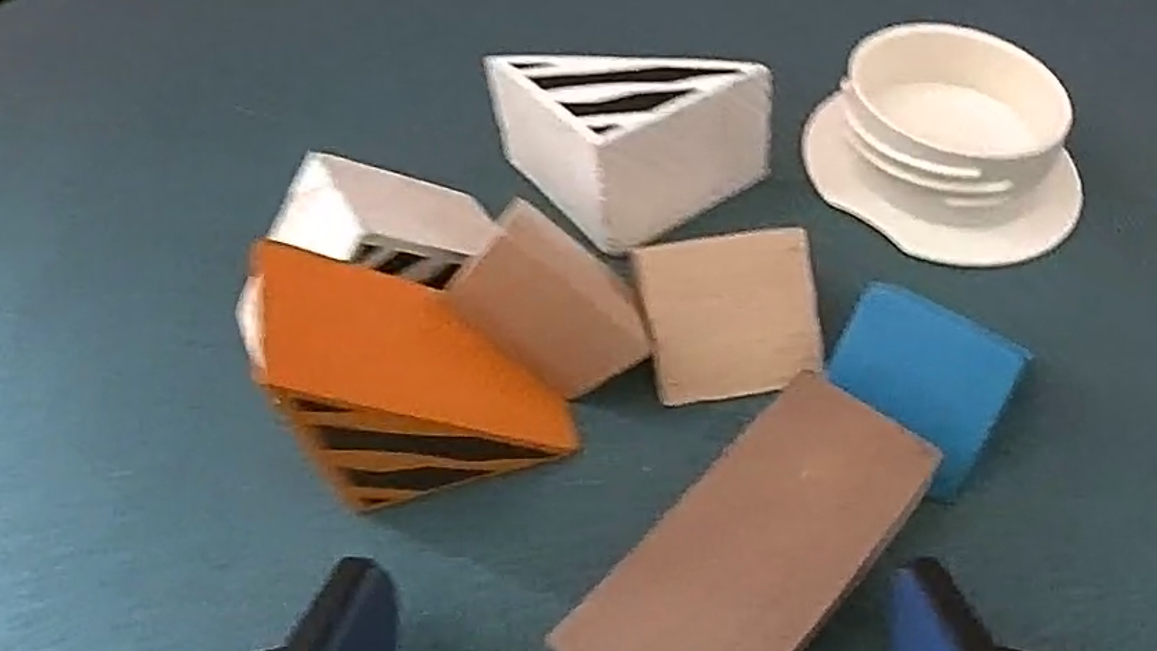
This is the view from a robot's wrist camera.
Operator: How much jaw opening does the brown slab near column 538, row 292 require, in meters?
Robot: About 0.022 m.
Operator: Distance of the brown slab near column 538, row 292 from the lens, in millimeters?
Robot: About 135 mm.
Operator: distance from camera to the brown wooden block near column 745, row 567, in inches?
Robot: About 4.5 in.
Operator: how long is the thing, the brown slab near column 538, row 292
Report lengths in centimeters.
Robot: About 3.1 cm.
